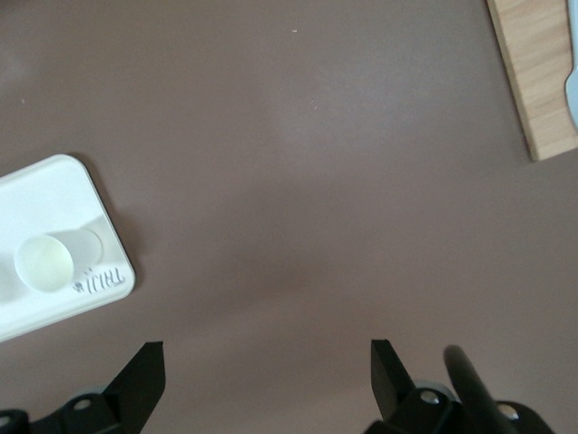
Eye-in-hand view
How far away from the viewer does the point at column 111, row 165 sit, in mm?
~492 mm.

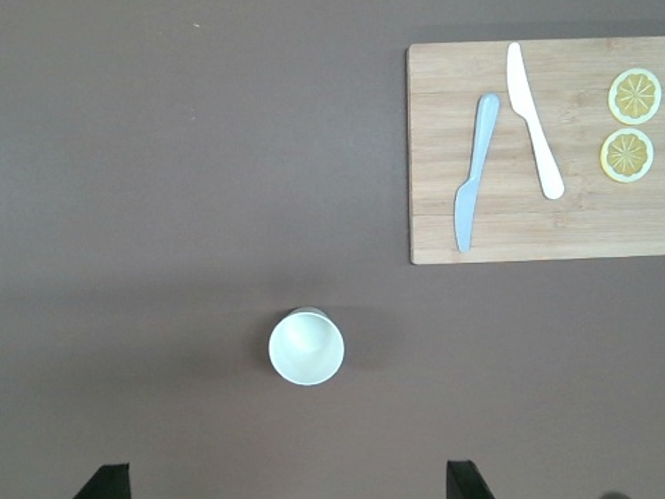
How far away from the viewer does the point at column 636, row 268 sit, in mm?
~629 mm.

